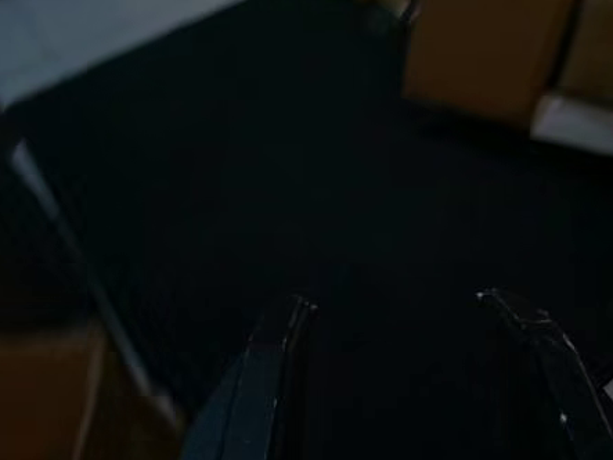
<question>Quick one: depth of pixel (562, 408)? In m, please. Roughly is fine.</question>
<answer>About 0.07m.</answer>
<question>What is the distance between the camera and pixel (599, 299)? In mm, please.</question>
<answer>Somewhere near 842mm.</answer>
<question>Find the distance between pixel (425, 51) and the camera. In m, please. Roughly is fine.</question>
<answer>Looks like 1.01m.</answer>
